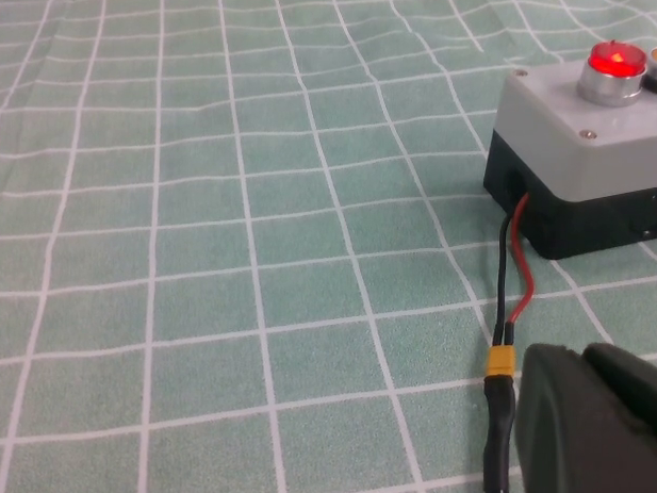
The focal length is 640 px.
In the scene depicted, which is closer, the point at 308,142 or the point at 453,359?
the point at 453,359

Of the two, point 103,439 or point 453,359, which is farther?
point 453,359

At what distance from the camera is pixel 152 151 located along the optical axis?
0.385 m

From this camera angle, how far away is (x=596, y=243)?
0.313 m

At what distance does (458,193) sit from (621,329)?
0.113 metres

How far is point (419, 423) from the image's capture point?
24.6 cm

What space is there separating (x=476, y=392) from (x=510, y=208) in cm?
11.7

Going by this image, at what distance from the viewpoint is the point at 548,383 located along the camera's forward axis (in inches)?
3.80

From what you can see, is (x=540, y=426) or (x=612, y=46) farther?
(x=612, y=46)

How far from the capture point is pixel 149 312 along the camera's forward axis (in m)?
0.290

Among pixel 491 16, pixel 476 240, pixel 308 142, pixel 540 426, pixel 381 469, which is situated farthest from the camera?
pixel 491 16

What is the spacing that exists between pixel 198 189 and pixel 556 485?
1.013 feet

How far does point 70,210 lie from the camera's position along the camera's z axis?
0.344 metres

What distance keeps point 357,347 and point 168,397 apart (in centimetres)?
8.0

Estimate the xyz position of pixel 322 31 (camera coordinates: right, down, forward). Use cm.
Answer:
(-0.5, -16.8, 50.9)

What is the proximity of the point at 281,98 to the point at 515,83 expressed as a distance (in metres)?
0.171

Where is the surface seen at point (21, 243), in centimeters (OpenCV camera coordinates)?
(-15.3, -0.2, 32.4)

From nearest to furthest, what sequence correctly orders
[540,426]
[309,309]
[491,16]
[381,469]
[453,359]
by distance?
[540,426]
[381,469]
[453,359]
[309,309]
[491,16]

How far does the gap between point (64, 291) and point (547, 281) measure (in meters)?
0.225

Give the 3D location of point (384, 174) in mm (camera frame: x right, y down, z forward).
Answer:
(32, -41, 368)

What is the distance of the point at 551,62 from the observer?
0.467 m

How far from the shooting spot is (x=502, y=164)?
1.101ft

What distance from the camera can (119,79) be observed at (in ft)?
1.478
